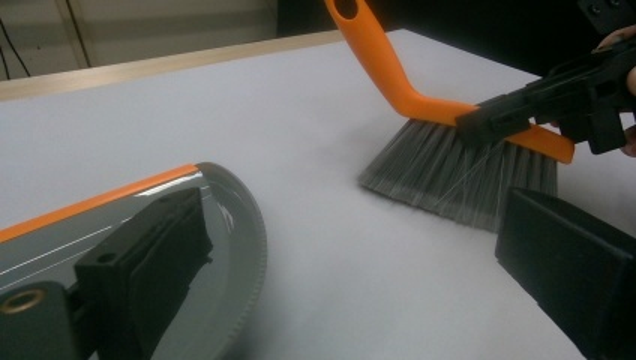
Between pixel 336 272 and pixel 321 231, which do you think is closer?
pixel 336 272

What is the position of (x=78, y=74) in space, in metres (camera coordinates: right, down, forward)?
(-0.284, -0.126, 0.383)

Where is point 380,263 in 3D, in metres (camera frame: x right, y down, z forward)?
(0.038, 0.051, 0.198)

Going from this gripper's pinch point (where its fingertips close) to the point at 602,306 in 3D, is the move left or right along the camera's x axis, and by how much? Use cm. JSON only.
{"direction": "right", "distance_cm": 4.3}

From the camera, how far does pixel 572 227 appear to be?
66mm

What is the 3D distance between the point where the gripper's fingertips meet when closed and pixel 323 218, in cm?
10.9

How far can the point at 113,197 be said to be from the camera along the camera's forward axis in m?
0.206

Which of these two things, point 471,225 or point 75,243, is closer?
point 75,243

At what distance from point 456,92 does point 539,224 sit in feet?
1.305

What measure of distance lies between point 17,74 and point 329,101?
120.4 centimetres

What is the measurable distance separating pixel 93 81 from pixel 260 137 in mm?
238

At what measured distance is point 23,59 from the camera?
1061mm

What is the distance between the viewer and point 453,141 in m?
0.230

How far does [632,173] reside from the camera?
320 mm

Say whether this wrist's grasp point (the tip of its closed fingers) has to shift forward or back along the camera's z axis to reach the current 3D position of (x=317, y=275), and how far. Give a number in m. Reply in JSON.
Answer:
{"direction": "forward", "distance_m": 0.073}

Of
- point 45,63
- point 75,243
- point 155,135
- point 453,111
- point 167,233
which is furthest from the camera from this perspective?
point 45,63

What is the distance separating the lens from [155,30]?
1.301 meters

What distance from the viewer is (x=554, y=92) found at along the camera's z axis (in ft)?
0.622

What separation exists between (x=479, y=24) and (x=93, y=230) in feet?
2.554

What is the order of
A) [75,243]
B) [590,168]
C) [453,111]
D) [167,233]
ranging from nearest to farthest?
[167,233]
[75,243]
[453,111]
[590,168]

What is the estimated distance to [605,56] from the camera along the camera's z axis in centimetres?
19.1

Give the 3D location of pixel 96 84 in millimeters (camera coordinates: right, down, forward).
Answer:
(-252, -109, 367)

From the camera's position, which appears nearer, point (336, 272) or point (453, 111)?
point (336, 272)

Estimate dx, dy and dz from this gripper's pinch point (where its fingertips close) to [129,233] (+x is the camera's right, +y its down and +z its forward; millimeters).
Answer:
(-50, 4, -44)

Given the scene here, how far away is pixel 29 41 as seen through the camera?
41.51 inches

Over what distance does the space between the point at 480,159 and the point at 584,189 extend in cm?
14.0

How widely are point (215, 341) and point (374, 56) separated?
194 millimetres
